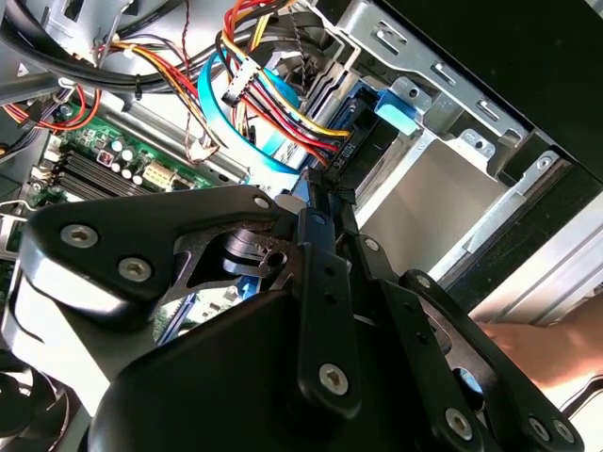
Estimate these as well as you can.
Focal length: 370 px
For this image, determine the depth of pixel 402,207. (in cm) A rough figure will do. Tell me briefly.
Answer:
It's 27 centimetres away.
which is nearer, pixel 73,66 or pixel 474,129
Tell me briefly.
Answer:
It's pixel 474,129.
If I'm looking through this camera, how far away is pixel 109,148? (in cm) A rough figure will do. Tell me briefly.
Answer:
About 29 centimetres.
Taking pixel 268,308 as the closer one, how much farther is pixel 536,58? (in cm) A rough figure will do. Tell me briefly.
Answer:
It's 4 centimetres deeper.
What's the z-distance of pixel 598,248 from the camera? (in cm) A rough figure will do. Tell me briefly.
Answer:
Maybe 36 centimetres.
